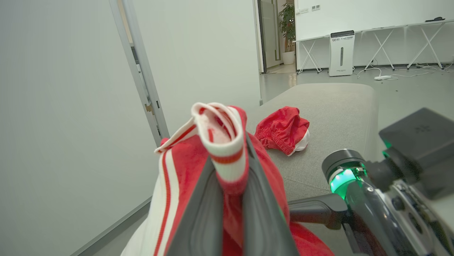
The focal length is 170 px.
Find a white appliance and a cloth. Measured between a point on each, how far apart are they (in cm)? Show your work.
White appliance: pixel (341, 38), depth ≈ 274.2 cm
Cloth: pixel (281, 130), depth ≈ 47.6 cm
Offset across the image ≈ 218.0 cm
Depth offset = 274.2 − 47.6 = 226.6 cm
Distance = √(offset across the image² + depth offset²) = √(218.0² + 226.6²) = 314.4 cm
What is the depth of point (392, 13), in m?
2.583
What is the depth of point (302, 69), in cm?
378.7
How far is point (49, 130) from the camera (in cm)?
52.6
